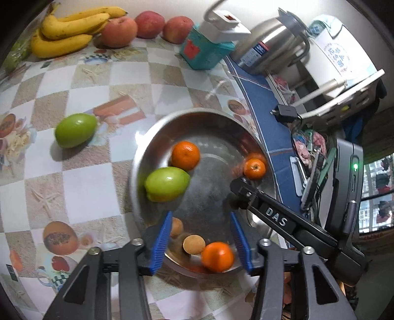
Quick one: depth of the orange @ <218, 256>?

Somewhere near 14.9 cm.

The steel kettle @ <273, 54> vs the steel bowl @ <138, 157>, which is nearer the lens?

That would be the steel bowl.

What width must the gripper clear to close on the green fruit @ <167, 183>?

Close to 3.7 cm.

Now find how far the small brown fruit @ <194, 244> is from the orange @ <218, 256>.

Around 3.2 cm.

